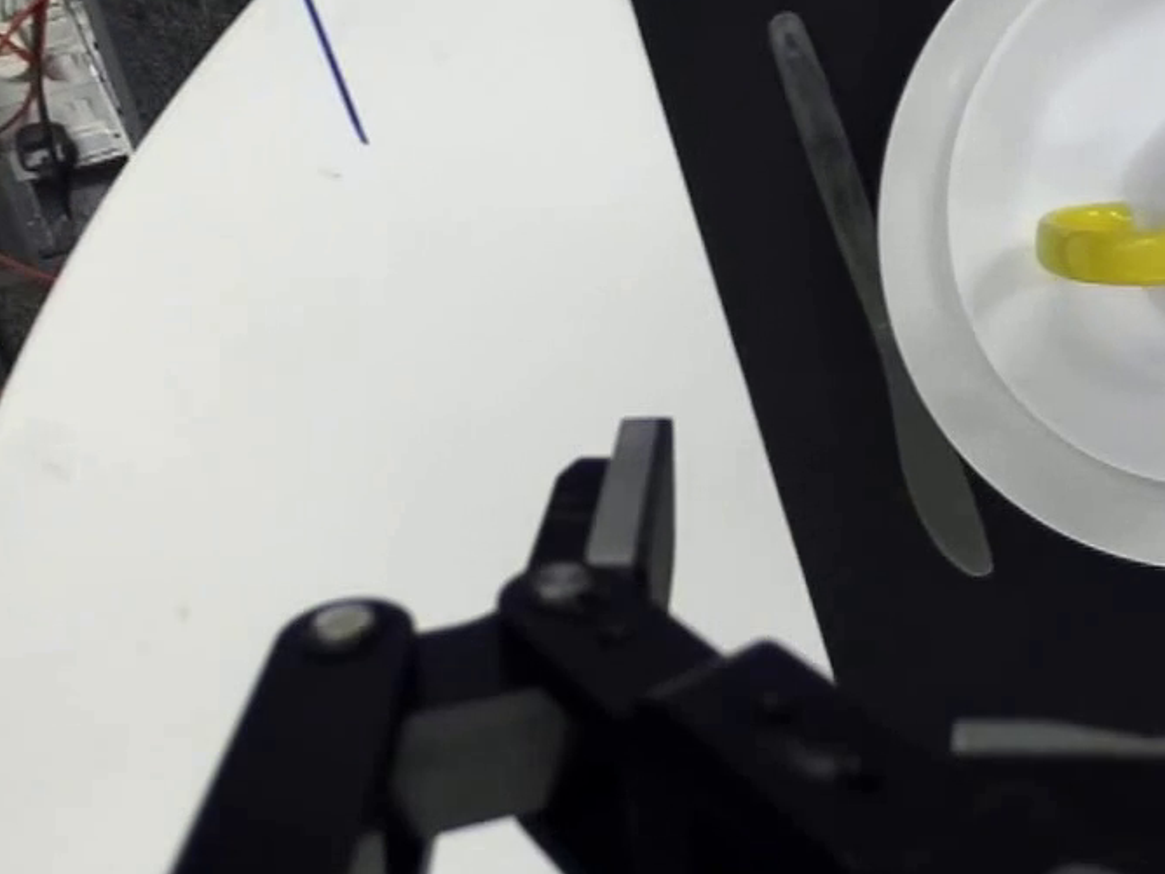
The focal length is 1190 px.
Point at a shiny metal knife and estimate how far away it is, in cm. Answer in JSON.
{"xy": [937, 482], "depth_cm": 44.0}
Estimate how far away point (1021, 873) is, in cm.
7.4
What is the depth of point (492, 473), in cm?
44.2
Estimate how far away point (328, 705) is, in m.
0.10
